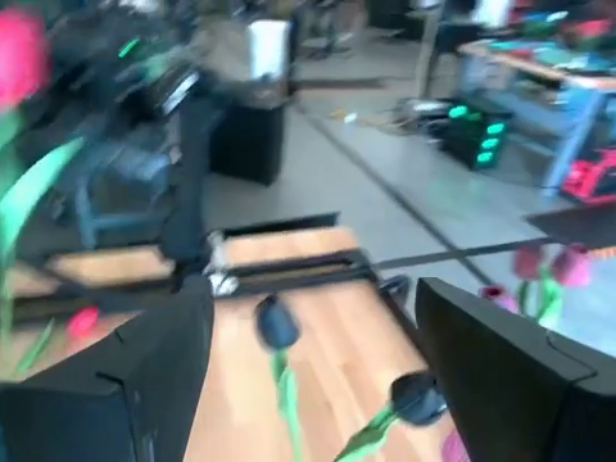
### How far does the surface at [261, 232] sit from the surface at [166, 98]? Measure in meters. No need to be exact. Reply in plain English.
That's roughly 0.58 m.

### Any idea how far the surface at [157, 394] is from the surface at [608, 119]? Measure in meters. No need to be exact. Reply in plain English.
Roughly 3.76 m in a straight line.

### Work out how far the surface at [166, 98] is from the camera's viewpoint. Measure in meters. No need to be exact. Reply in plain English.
Close to 0.44 m.

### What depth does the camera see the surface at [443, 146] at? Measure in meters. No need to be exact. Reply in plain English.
Its depth is about 3.76 m.

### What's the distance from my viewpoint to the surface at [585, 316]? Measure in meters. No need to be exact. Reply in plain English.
I'd say 2.16 m.

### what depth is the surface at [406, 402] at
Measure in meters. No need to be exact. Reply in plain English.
0.30 m.

